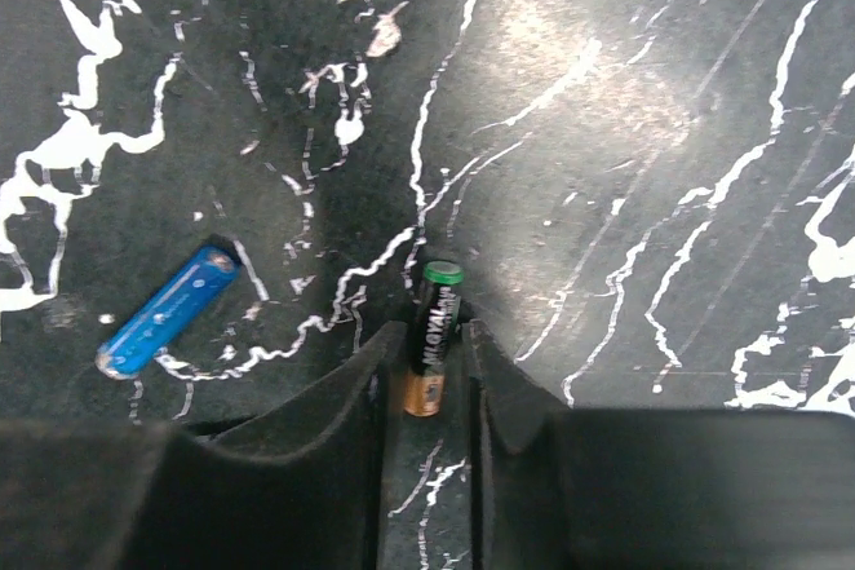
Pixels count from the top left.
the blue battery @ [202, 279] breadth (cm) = 1.0
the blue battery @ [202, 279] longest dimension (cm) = 4.4
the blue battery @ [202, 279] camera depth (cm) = 13.3
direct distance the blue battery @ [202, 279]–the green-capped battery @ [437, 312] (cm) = 5.8
